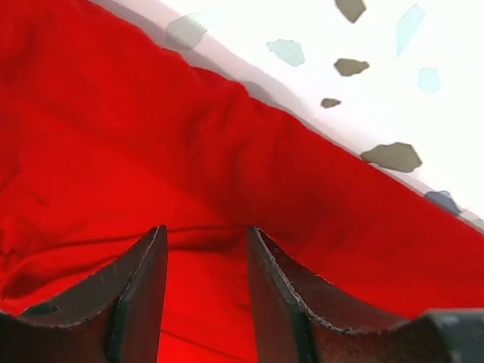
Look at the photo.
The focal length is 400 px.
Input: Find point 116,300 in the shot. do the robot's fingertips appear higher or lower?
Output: higher
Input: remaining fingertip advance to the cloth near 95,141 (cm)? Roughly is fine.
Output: 4
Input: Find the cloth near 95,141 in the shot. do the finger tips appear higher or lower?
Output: lower
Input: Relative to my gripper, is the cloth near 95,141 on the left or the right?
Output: left
